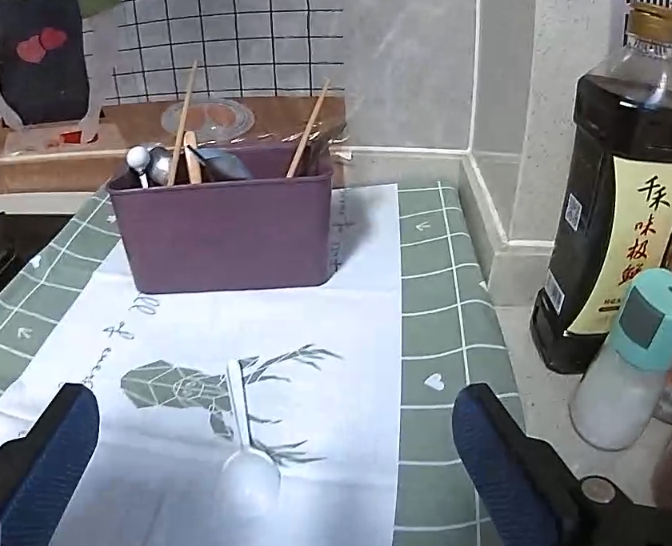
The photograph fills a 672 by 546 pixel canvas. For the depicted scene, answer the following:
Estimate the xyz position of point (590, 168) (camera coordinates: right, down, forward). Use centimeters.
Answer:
(16.0, -6.2, 27.4)

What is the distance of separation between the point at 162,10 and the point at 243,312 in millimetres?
357

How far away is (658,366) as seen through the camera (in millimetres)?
244

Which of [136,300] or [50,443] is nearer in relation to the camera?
[50,443]

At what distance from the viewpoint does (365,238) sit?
0.497 m

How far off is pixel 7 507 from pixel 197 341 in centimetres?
32.2

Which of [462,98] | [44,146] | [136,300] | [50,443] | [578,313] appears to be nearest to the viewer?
[50,443]

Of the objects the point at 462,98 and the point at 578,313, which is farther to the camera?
the point at 462,98

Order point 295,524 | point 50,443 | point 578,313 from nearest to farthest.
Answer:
point 50,443 < point 295,524 < point 578,313

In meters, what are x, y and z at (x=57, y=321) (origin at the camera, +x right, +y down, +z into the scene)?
(-0.248, 0.046, 0.391)

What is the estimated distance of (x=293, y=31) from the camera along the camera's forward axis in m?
0.489

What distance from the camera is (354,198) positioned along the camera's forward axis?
1.822ft

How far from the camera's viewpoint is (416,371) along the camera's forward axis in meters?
0.354

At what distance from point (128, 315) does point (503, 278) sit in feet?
1.065

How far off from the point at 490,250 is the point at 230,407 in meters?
0.245

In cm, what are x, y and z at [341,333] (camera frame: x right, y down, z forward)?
(0.4, 4.8, 39.1)

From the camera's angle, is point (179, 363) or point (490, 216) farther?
point (490, 216)

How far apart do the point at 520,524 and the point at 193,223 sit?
354mm

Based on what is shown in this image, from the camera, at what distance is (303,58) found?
508mm

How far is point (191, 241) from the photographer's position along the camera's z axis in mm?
398

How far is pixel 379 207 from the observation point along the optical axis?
53.4 centimetres

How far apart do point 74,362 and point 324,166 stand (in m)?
0.262

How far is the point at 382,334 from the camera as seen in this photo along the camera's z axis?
38.8 centimetres
